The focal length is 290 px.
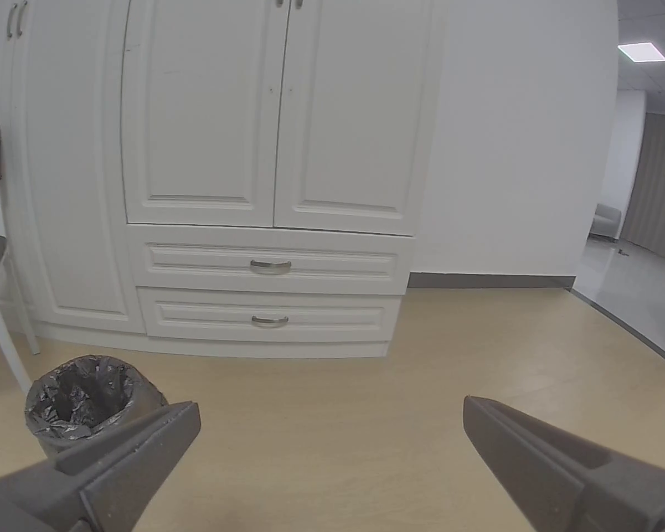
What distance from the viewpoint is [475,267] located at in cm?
154.6

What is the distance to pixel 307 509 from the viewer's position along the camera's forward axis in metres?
0.482

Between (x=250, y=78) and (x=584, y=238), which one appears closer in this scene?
(x=250, y=78)

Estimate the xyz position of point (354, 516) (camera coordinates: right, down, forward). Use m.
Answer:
(0.047, 0.513, 0.476)

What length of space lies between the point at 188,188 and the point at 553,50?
1894 mm

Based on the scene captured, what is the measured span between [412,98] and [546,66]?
4.066ft

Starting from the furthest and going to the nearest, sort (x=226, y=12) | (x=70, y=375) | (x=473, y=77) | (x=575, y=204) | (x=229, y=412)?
(x=575, y=204) → (x=473, y=77) → (x=229, y=412) → (x=226, y=12) → (x=70, y=375)

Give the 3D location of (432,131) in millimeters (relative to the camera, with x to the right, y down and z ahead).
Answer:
(261, -349, 685)

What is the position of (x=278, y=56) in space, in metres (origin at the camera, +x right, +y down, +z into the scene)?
(-0.123, -0.481, 0.564)

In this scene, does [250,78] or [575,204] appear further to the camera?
[575,204]

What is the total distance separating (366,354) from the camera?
96.2 cm

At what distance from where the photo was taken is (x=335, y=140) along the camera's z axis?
26.17 inches

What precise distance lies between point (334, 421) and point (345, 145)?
70.9cm

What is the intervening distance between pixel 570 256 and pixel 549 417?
145.1cm

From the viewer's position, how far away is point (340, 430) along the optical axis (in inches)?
26.91

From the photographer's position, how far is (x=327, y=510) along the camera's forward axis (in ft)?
1.588

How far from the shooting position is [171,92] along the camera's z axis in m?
0.552

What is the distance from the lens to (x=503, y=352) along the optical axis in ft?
3.437

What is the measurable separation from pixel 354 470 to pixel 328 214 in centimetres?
62.9

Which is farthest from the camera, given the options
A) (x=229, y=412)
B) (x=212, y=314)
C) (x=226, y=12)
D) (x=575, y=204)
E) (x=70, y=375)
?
(x=575, y=204)

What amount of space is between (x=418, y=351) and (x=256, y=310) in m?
0.616

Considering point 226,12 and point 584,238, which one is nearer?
point 226,12

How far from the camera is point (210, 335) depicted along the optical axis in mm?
829
